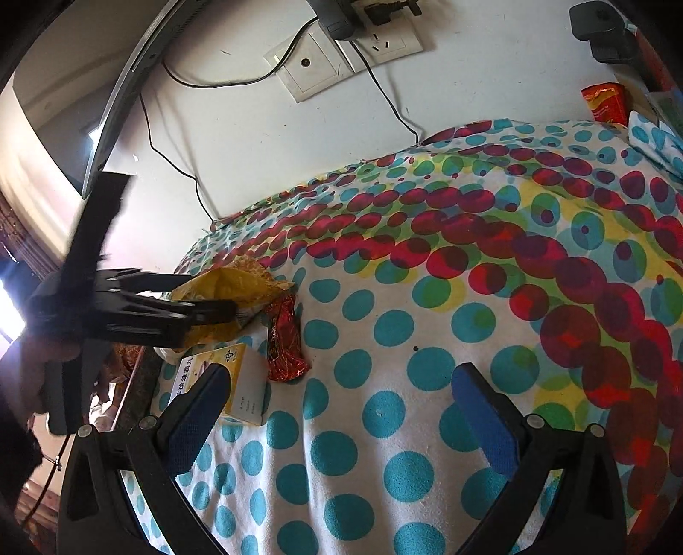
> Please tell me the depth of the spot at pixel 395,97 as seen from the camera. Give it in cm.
24.0 cm.
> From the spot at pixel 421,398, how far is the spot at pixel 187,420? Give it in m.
0.101 m.
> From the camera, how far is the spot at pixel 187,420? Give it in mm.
68 mm.
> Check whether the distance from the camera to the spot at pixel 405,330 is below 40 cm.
Yes.
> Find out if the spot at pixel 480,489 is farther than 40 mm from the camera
Yes.
